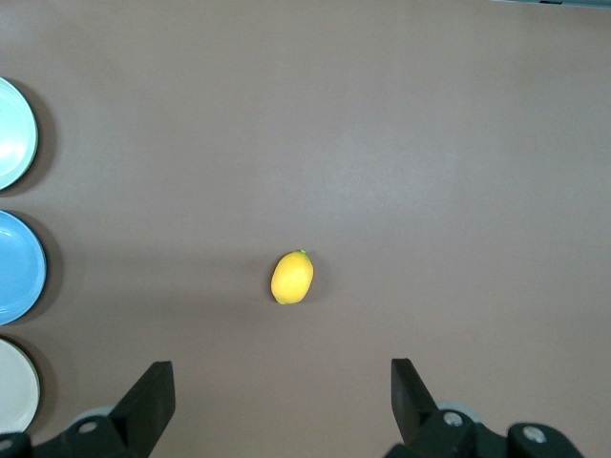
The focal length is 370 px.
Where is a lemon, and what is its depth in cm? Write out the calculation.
Pixel: (291, 281)
Endpoints: (292, 252), (292, 302)
Span in pixels = 302 - 252 = 50 px
Real span ≈ 8.0 cm
Distance = focal length · real span / span in pixels = 370 · 8.0 / 50 = 59.2 cm
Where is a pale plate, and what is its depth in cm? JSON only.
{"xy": [17, 123], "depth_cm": 60.5}
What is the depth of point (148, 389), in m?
0.126
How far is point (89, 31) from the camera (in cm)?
61.0
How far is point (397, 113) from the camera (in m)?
0.619
